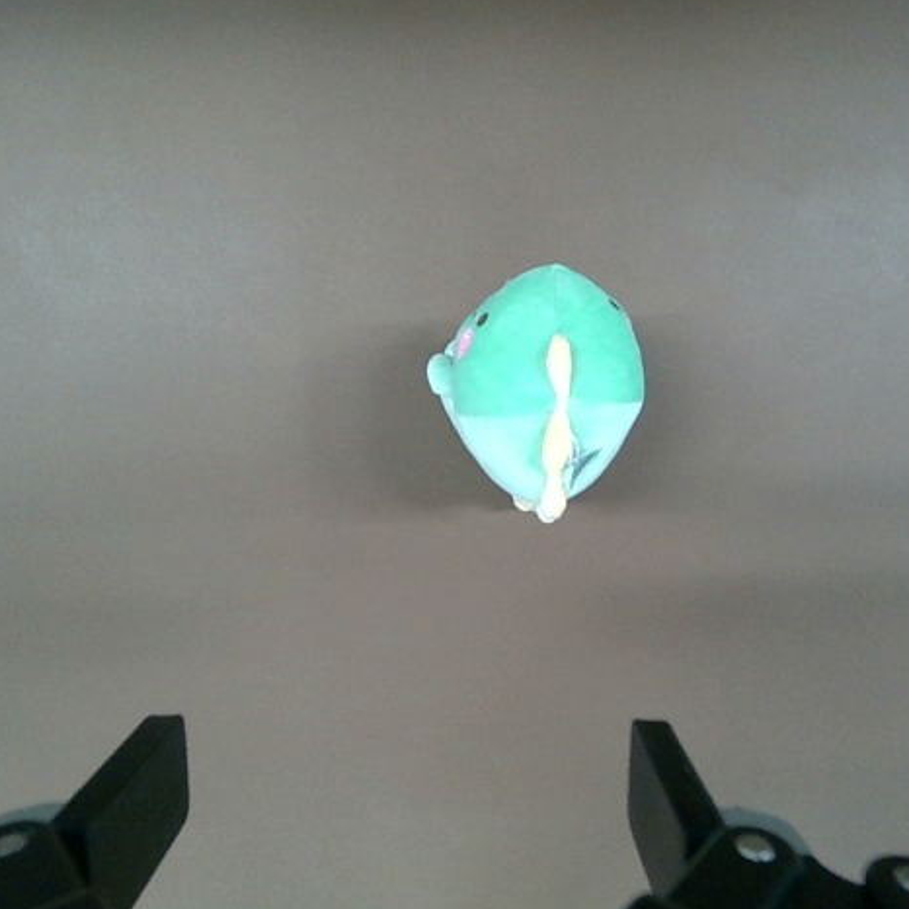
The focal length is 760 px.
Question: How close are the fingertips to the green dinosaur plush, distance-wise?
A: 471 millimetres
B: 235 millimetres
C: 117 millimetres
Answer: B

